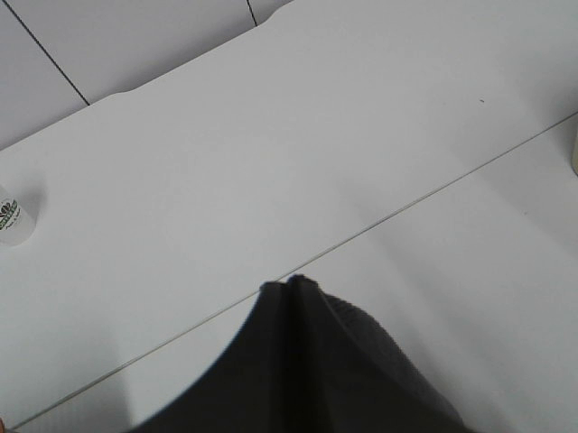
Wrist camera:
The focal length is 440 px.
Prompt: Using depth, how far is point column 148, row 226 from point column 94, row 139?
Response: approximately 0.289 m

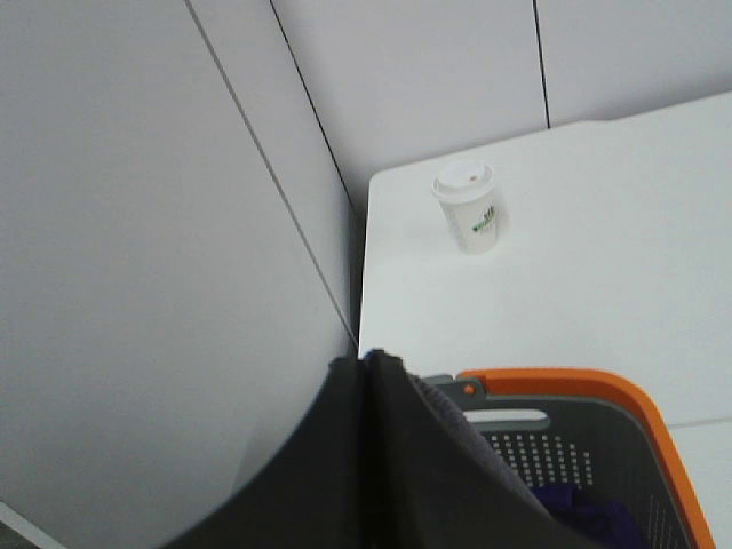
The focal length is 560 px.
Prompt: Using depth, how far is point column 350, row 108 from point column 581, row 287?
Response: approximately 0.536 m

